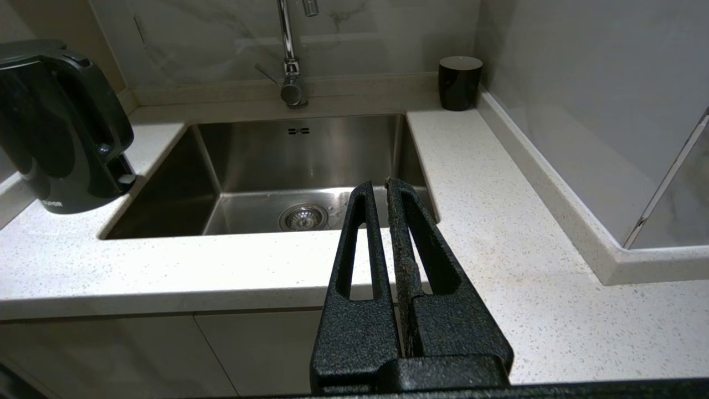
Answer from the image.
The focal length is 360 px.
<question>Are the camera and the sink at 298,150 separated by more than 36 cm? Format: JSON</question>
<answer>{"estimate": true}</answer>
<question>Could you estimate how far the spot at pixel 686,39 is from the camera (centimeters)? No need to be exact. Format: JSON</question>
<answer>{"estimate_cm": 31}</answer>
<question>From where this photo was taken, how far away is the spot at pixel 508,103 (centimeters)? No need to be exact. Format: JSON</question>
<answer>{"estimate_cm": 65}</answer>
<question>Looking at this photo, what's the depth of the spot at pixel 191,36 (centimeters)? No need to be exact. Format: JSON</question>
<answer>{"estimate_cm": 77}</answer>
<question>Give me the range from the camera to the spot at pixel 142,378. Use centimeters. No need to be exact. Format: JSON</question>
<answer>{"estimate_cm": 55}</answer>
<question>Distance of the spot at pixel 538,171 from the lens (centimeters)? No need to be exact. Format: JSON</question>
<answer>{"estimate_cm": 54}</answer>
